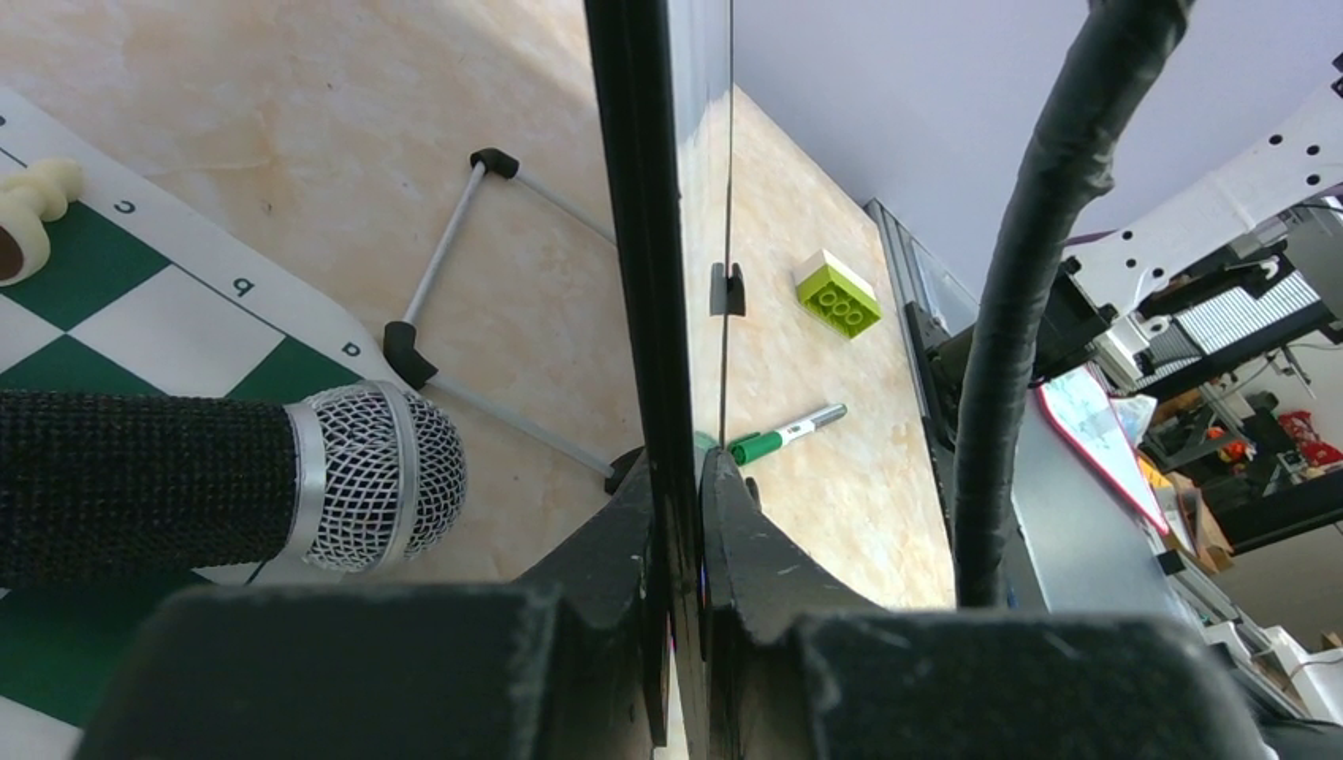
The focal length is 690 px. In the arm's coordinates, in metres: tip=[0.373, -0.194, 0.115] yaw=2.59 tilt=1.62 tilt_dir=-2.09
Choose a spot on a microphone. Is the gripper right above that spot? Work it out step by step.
Microphone: at (155, 483)
Spot straight below the gripper: (471, 628)
Error right in the picture ≈ -0.089 m
Error up in the picture ≈ -0.010 m, after correcting for the viewing angle (in raw pixels, the point is above the landing spot)
Picture right, in the arm's axes = (cos(yaw), sin(yaw)) = (cos(2.59), sin(2.59)) = (-0.852, 0.524)
Picture up, in the arm's axes = (-sin(yaw), cos(yaw)) = (-0.524, -0.852)
Move = error right · picture right + error up · picture up = -0.089 · (-0.852, 0.524) + (-0.010) · (-0.524, -0.852) = (0.081, -0.038) m
New position = tip + move = (0.373, -0.194) + (0.081, -0.038) = (0.454, -0.232) m
Length of the move = √(0.081² + (-0.038)²) = 0.089 m
Lined up (within 0.02 m)? 0.089 ≥ 0.02, so no
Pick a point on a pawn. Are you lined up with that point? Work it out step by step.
Pawn: at (40, 190)
Spot straight below the gripper: (471, 628)
Error right in the picture ≈ -0.149 m
Error up in the picture ≈ 0.070 m
Picture right, in the arm's axes = (cos(yaw), sin(yaw)) = (cos(2.59), sin(2.59)) = (-0.852, 0.524)
Picture up, in the arm's axes = (-sin(yaw), cos(yaw)) = (-0.524, -0.852)
Move = error right · picture right + error up · picture up = -0.149 · (-0.852, 0.524) + 0.070 · (-0.524, -0.852) = (0.090, -0.138) m
New position = tip + move = (0.373, -0.194) + (0.090, -0.138) = (0.463, -0.332) m
Length of the move = √(0.090² + (-0.138)²) = 0.165 m
Lined up (within 0.02 m)? 0.165 ≥ 0.02, so no
